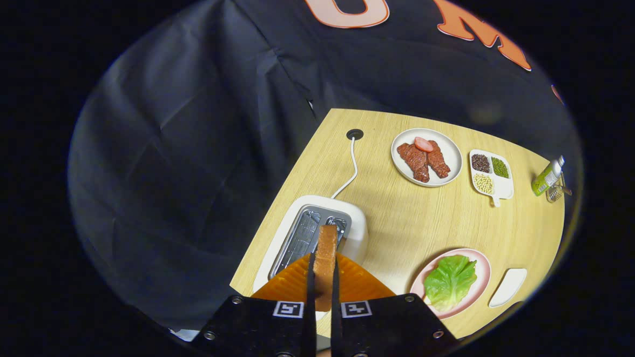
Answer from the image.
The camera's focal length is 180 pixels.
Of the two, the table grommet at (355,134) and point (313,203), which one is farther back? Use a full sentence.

Of the table grommet at (355,134) and point (313,203), the more remote from the camera is the table grommet at (355,134).

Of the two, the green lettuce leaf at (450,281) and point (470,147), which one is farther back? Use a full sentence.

Of the green lettuce leaf at (450,281) and point (470,147), the more remote from the camera is point (470,147).

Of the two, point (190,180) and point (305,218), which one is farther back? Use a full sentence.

Of point (190,180) and point (305,218), the more remote from the camera is point (190,180).

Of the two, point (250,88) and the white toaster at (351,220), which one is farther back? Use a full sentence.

Of point (250,88) and the white toaster at (351,220), the more remote from the camera is point (250,88).

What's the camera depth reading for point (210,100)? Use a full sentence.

The estimated depth of point (210,100) from the camera is 541 mm.

